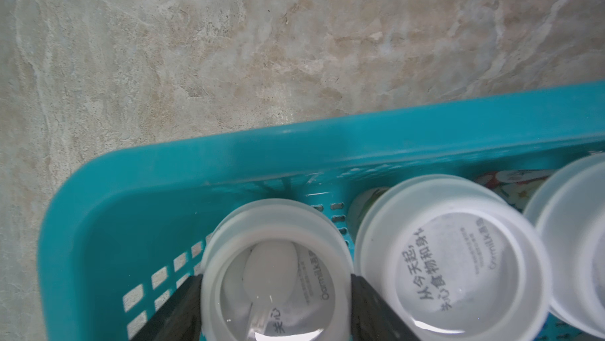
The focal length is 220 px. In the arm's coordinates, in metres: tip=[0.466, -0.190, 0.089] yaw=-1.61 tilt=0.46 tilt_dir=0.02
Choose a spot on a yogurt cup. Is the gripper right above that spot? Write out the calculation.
Yogurt cup: pixel (451, 257)
Going straight down, the gripper lands at: (278, 282)
Error right in the picture ≈ 0.074 m
Error up in the picture ≈ 0.010 m
Picture right, in the arm's axes = (cos(yaw), sin(yaw)) = (cos(-1.61), sin(-1.61)) = (-0.039, -0.999)
Picture up, in the arm's axes = (-sin(yaw), cos(yaw)) = (0.999, -0.039)
Move = error right × picture right + error up × picture up = 0.074 × (-0.039, -0.999) + 0.010 × (0.999, -0.039) = (0.007, -0.074) m
Target = tip + move = (0.466, -0.190) + (0.007, -0.074) = (0.473, -0.264) m
Distance to move = √(0.007² + (-0.074)²) = 0.074 m
Lined up (within 0.02 m)? 0.074 ≥ 0.02, so no
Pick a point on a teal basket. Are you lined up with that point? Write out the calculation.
Teal basket: pixel (134, 214)
Going straight down, the gripper lands at: (278, 282)
Error right in the picture ≈ -0.052 m
Error up in the picture ≈ 0.031 m
Picture right, in the arm's axes = (cos(yaw), sin(yaw)) = (cos(-1.61), sin(-1.61)) = (-0.039, -0.999)
Picture up, in the arm's axes = (-sin(yaw), cos(yaw)) = (0.999, -0.039)
Move = error right × picture right + error up × picture up = -0.052 × (-0.039, -0.999) + 0.031 × (0.999, -0.039) = (0.033, 0.051) m
Target = tip + move = (0.466, -0.190) + (0.033, 0.051) = (0.499, -0.139) m
Distance to move = √(0.033² + 0.051²) = 0.061 m
Lined up (within 0.02 m)? 0.061 ≥ 0.02, so no
